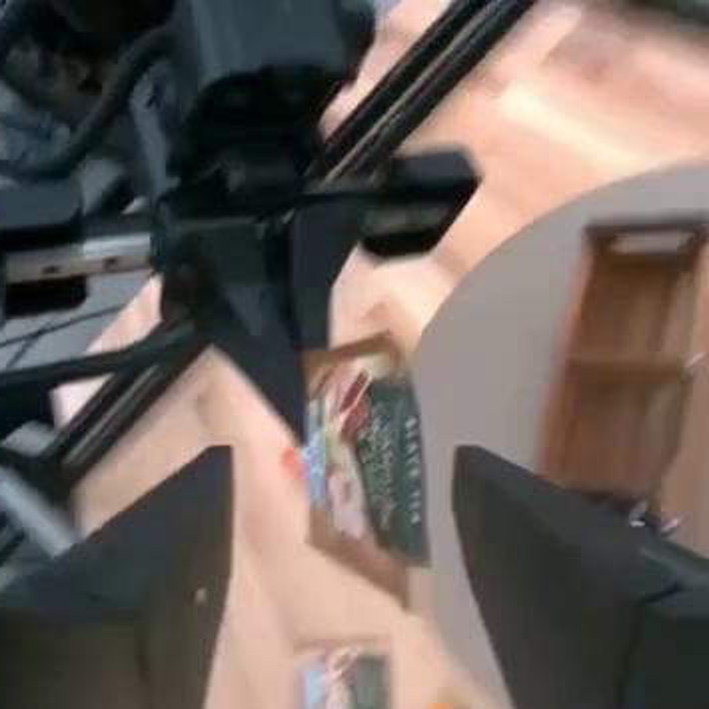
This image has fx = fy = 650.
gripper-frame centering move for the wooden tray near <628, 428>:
right by 19 centimeters, down by 12 centimeters
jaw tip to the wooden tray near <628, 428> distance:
34 centimeters
